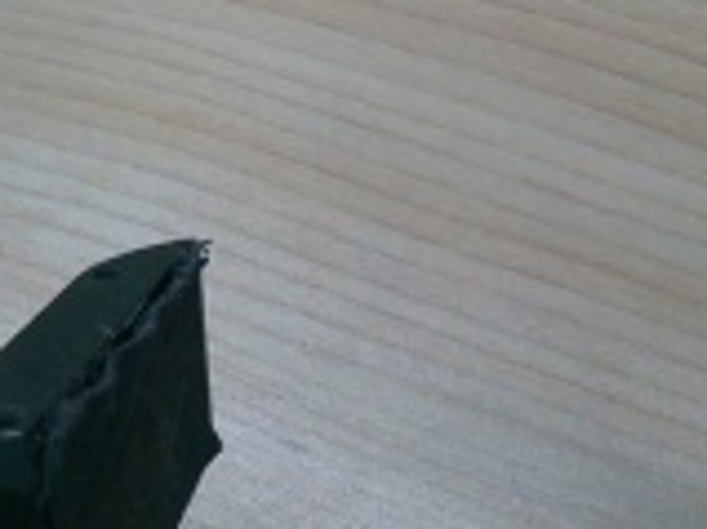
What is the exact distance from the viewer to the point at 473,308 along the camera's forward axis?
149 millimetres

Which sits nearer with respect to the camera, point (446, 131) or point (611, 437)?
point (611, 437)

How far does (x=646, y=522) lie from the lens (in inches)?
5.11

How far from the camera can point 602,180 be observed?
15.9 cm

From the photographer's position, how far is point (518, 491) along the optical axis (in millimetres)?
134

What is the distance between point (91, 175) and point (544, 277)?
0.257 feet

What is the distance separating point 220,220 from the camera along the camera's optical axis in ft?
0.53

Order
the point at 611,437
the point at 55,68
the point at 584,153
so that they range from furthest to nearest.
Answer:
the point at 55,68 > the point at 584,153 > the point at 611,437

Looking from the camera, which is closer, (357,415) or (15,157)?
(357,415)

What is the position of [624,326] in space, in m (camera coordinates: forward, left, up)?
(0.145, -0.042, -0.010)

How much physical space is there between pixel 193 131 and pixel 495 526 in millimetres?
85

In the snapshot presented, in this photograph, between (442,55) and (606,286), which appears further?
(442,55)

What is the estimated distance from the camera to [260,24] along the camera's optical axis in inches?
7.23

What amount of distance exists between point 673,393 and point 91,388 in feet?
0.31

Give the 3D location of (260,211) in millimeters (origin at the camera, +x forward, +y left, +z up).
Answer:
(162, 15, 9)

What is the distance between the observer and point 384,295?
15.2cm

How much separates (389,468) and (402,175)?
51 millimetres

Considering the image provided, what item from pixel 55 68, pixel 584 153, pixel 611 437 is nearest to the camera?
pixel 611 437

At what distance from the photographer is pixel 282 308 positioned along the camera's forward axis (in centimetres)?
15.2

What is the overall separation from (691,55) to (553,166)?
0.04m

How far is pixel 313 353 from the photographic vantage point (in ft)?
0.48

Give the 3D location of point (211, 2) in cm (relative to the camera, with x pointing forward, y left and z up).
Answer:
(18.7, 2.7, 5.0)
